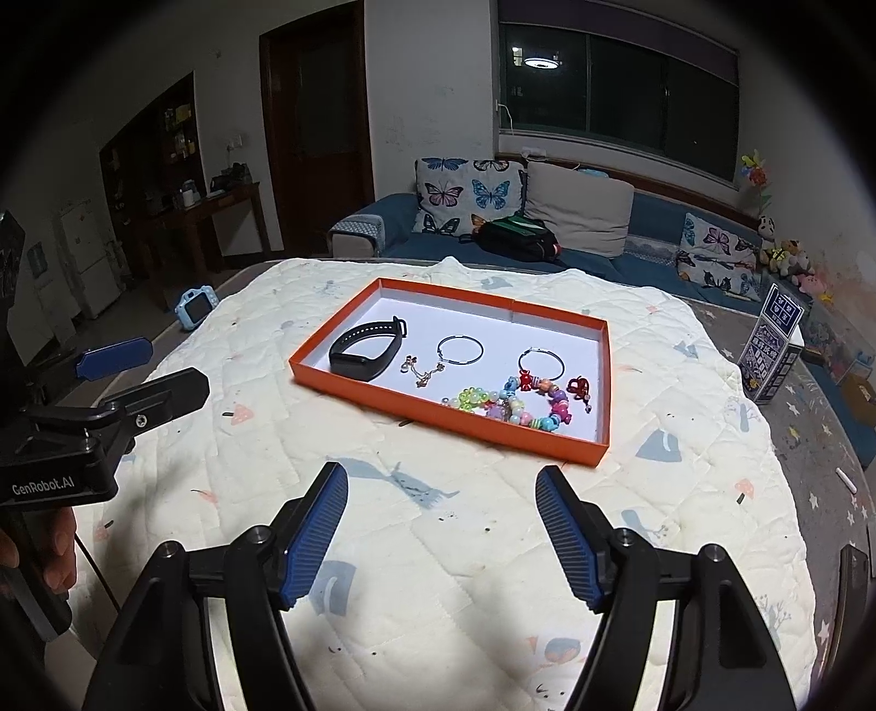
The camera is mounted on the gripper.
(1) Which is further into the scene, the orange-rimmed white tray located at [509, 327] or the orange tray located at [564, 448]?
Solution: The orange-rimmed white tray.
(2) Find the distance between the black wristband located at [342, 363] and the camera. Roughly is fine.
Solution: 32 centimetres.
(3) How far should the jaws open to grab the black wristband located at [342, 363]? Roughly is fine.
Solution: 8 centimetres.
